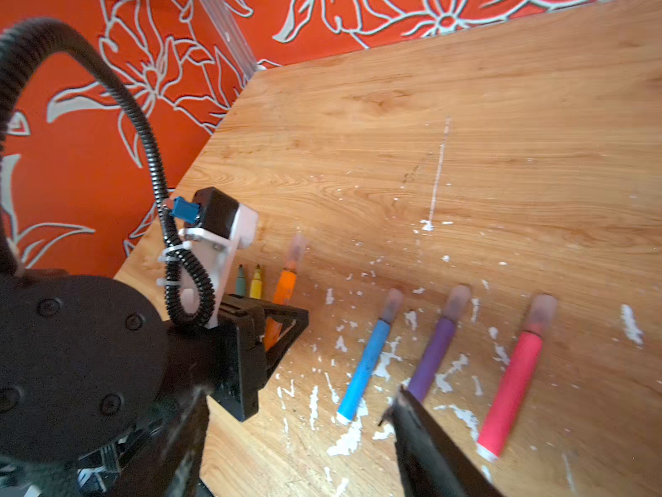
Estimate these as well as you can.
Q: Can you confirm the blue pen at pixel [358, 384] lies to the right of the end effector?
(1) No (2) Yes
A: 2
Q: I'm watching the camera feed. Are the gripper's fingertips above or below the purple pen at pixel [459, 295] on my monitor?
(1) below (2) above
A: 1
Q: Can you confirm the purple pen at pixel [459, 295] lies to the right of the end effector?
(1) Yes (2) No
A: 1
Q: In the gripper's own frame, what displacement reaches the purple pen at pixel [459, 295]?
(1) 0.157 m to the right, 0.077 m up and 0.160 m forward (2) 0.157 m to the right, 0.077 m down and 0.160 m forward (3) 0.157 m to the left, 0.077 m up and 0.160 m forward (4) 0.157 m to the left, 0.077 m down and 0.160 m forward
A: 2
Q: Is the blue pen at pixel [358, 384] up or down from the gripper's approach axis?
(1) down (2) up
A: 1
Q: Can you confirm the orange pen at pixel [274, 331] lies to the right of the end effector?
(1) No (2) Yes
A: 1
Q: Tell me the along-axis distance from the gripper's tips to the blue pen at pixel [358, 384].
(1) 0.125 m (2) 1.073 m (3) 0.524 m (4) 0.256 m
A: 1
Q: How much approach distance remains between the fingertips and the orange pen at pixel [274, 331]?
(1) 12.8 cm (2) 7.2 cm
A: 1
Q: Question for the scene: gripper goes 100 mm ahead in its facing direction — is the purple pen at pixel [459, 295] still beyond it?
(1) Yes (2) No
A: 1
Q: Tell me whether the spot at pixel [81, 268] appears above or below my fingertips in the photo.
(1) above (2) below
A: 1
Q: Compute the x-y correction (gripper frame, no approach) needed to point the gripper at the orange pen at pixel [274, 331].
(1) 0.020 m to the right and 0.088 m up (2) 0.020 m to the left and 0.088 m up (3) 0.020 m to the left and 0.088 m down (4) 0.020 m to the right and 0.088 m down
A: 3
